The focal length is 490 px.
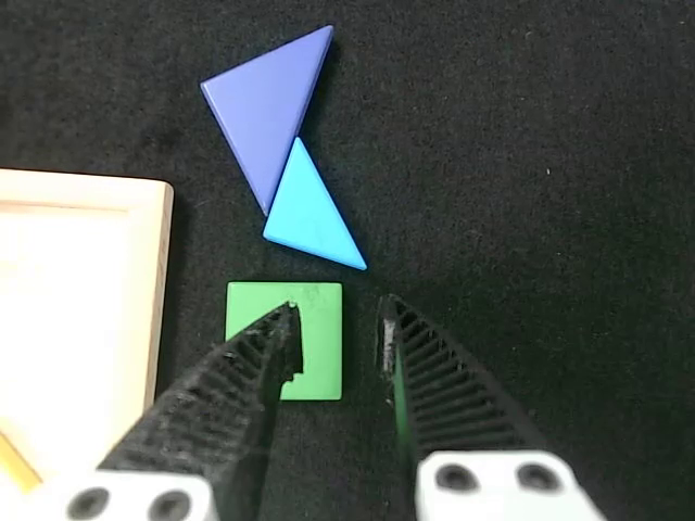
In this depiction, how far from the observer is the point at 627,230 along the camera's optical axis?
17.1cm

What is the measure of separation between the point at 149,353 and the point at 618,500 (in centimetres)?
15.8

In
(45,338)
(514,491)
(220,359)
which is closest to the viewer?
(514,491)

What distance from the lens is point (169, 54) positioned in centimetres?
17.3

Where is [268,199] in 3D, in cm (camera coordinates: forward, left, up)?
(16.0, 2.4, 1.8)

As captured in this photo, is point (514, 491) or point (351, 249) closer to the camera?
point (514, 491)

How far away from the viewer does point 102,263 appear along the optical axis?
6.35 inches

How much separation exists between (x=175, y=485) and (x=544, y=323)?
130 millimetres

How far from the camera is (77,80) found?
0.17 meters

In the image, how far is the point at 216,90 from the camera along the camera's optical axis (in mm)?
162

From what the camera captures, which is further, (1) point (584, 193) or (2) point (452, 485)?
(1) point (584, 193)

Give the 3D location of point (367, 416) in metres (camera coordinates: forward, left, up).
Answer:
(0.159, -0.008, -0.053)

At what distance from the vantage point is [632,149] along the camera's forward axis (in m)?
0.18

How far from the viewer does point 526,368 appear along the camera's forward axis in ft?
0.54

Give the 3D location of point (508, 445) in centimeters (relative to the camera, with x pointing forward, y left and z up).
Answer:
(8.6, -2.9, -3.4)

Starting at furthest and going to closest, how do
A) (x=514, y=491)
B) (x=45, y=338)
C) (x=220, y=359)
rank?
(x=45, y=338) > (x=220, y=359) > (x=514, y=491)

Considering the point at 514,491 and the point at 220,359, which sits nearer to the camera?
the point at 514,491

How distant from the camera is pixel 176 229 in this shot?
16.5cm

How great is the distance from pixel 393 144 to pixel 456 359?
0.291 ft

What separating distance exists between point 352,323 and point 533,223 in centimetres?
7.2

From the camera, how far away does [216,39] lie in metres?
0.17

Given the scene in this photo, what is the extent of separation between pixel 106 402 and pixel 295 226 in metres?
0.08

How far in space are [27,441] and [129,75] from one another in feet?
0.41
